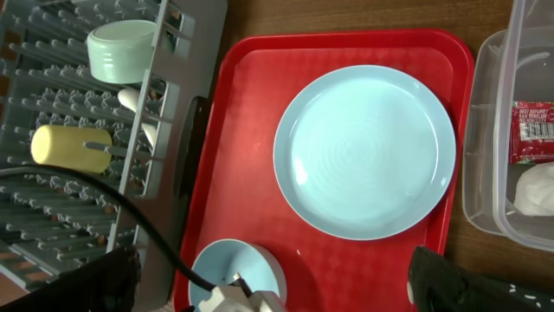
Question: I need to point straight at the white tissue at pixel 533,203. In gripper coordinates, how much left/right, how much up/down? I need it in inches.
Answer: 8 in right, 2 in down.

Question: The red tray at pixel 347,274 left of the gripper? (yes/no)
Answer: No.

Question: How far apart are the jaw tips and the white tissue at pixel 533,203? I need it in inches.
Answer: ~9 in.

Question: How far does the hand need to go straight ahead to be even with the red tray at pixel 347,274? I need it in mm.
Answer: ~147 mm.

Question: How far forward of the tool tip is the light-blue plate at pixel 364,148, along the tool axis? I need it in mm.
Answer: ~211 mm.

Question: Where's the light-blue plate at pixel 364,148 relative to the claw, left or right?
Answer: Right.

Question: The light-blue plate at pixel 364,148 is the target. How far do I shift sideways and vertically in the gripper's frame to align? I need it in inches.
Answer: 4 in right, 2 in down.

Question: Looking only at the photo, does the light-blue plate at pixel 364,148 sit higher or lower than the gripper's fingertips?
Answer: Higher.

